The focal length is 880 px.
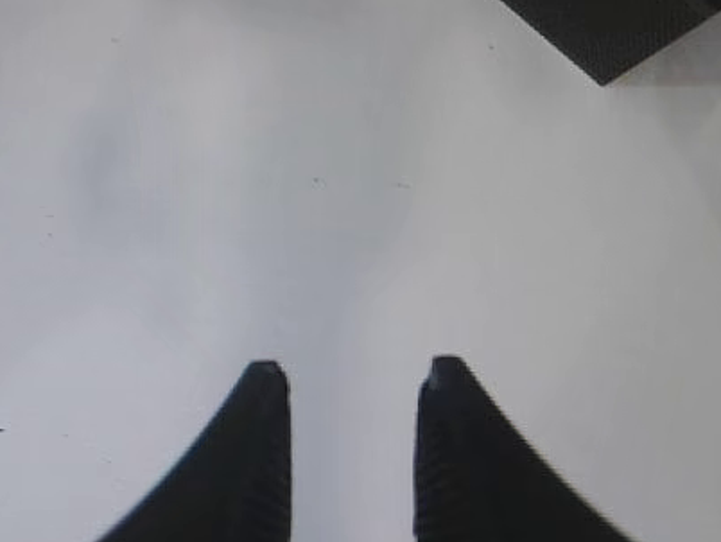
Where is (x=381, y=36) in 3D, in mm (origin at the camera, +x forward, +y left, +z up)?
(369, -9, 100)

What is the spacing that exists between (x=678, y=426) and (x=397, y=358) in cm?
12.2

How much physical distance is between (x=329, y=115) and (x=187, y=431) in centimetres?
14.3

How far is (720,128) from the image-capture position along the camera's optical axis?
1.242ft

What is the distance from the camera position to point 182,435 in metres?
0.366

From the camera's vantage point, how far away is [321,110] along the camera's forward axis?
368mm

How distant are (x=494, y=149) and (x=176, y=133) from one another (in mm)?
134

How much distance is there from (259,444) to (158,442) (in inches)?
11.23

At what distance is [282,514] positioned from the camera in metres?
0.111

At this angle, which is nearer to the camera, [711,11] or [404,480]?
[711,11]

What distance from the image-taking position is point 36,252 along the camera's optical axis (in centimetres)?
36.1

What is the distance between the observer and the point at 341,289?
369 mm

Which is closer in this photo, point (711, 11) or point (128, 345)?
point (711, 11)

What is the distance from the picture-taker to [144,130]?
0.363m

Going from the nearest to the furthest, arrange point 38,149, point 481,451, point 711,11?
point 481,451, point 711,11, point 38,149

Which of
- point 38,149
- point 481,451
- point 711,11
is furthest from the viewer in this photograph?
point 38,149

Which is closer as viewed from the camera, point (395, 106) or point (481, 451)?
point (481, 451)

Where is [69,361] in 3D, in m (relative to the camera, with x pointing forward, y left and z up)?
(0.363, 0.118, -0.036)

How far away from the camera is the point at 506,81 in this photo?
0.373 metres

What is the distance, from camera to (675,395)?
37.8cm

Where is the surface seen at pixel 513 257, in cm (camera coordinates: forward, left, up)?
(37.4, -6.5, 0.6)

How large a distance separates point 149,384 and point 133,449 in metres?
0.026

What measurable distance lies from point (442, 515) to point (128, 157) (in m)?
0.291
